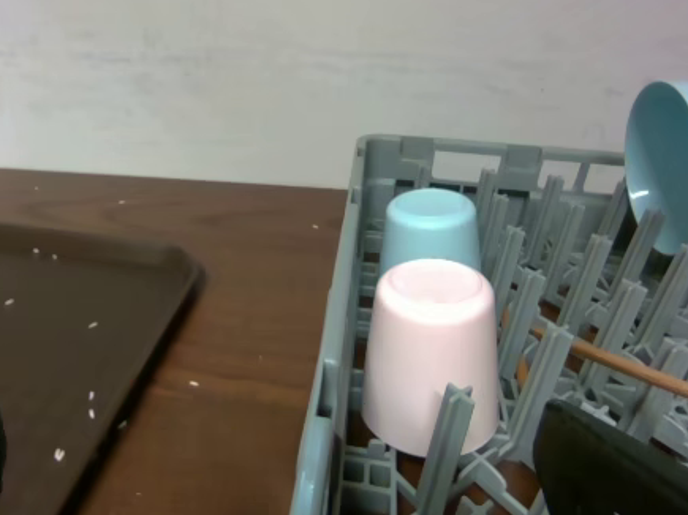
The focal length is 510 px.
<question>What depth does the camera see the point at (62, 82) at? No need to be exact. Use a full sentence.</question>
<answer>From the lens, the point at (62, 82) is about 55 cm away.</answer>
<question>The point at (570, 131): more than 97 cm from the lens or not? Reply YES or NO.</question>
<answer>NO</answer>
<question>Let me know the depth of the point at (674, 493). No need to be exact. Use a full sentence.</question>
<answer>The distance from the camera to the point at (674, 493) is 7 cm.</answer>
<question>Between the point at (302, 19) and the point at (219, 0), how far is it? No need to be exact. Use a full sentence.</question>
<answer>Measured in 3D, the distance from the point at (219, 0) to the point at (302, 19) is 9 cm.</answer>
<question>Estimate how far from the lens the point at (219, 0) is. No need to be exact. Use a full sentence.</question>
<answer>The depth of the point at (219, 0) is 52 cm.</answer>
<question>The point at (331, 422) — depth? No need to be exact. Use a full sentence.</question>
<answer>The z-distance from the camera to the point at (331, 422) is 19 cm.</answer>
